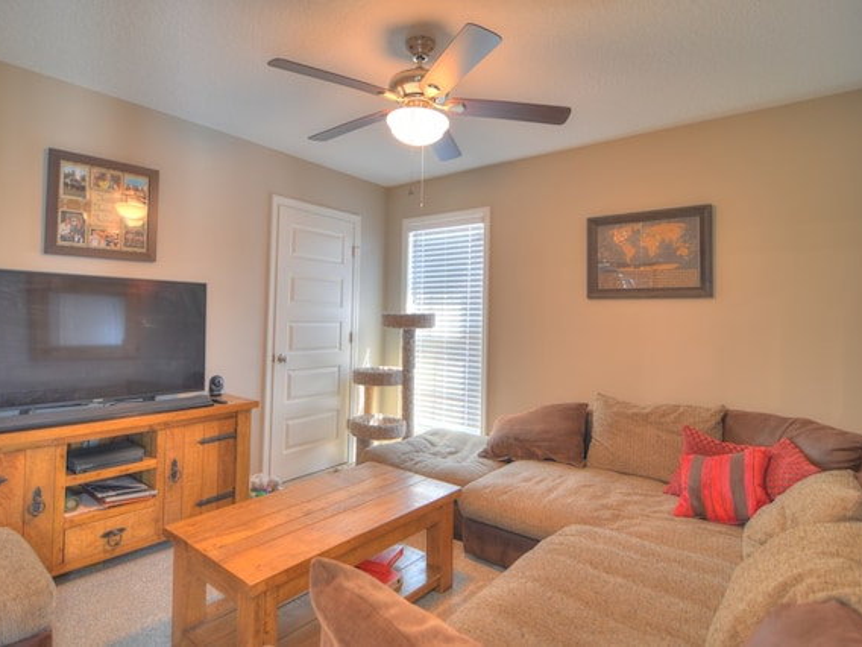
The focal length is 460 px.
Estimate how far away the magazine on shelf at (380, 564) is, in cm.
205.5
